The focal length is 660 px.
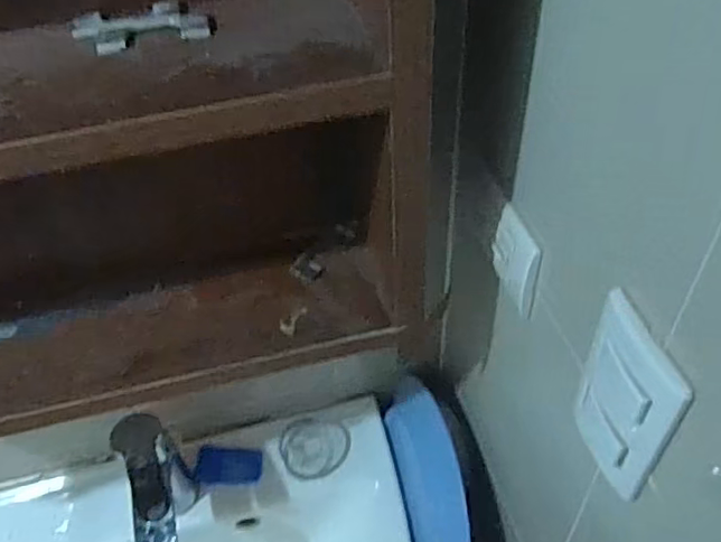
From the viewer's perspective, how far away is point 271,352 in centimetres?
48.5

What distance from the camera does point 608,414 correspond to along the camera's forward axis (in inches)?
14.27

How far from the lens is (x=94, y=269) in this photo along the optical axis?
554 millimetres

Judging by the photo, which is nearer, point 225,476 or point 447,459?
point 447,459

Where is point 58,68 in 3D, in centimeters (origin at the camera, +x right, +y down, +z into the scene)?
(-16.4, -11.0, 35.8)

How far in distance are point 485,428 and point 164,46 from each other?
18.90 inches

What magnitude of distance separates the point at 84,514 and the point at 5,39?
1.885 ft

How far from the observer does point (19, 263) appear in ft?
1.769

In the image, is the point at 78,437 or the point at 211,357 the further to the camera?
the point at 78,437

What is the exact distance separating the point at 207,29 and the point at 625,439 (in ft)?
1.072

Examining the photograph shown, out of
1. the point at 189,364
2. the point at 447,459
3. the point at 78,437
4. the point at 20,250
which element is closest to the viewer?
the point at 189,364

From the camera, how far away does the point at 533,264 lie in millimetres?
443

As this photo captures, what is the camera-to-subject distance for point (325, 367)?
79.6 cm

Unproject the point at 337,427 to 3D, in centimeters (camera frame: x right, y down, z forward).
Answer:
(-2.7, 18.2, 76.8)

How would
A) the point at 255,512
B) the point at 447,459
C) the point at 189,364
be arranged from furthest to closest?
1. the point at 255,512
2. the point at 447,459
3. the point at 189,364

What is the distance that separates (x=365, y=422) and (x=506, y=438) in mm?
186

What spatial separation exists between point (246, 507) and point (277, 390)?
0.446 ft

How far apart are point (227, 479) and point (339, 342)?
34.1 centimetres

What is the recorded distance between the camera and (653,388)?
0.317 meters

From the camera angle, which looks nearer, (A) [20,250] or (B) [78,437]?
(A) [20,250]

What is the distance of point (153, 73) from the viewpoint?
1.156 feet

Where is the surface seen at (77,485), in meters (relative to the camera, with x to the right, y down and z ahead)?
(-0.331, 0.251, 0.773)

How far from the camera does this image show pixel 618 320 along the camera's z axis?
13.22 inches
